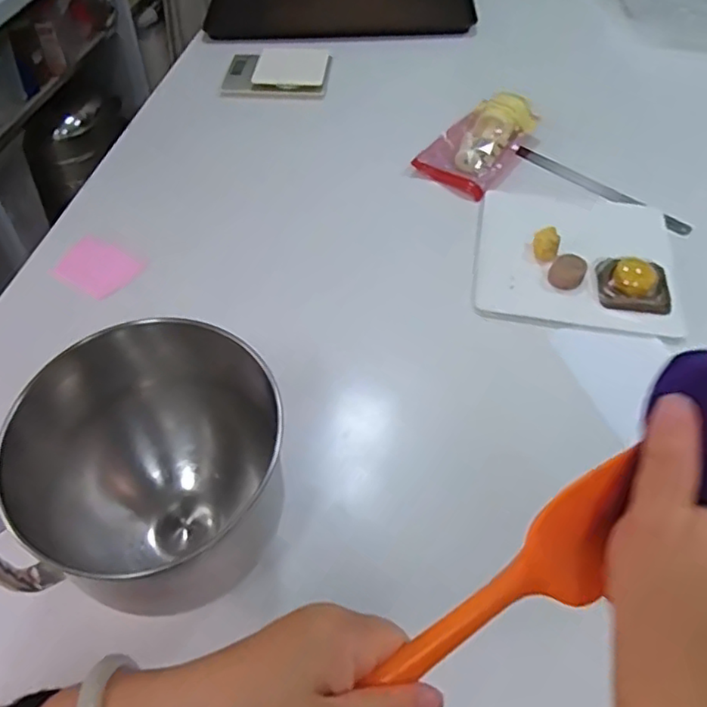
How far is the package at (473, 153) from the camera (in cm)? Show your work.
Edge pixels: (439, 183), (528, 100)
Physical size ≈ 20.1 cm
Size in the image = √((528 - 439)² + (183 - 100)²) = 122 px
Focal length ≈ 600 px
Distance = focal length · physical size / size in the image = 600 · 20.1 / 122 = 98.9 cm
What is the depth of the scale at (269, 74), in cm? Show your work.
Edge pixels: (227, 70), (329, 72)
Physical size ≈ 20.0 cm
Size in the image = √((329 - 227)² + (72 - 70)²) = 102 px
Distance = focal length · physical size / size in the image = 600 · 20.0 / 102 = 117.6 cm
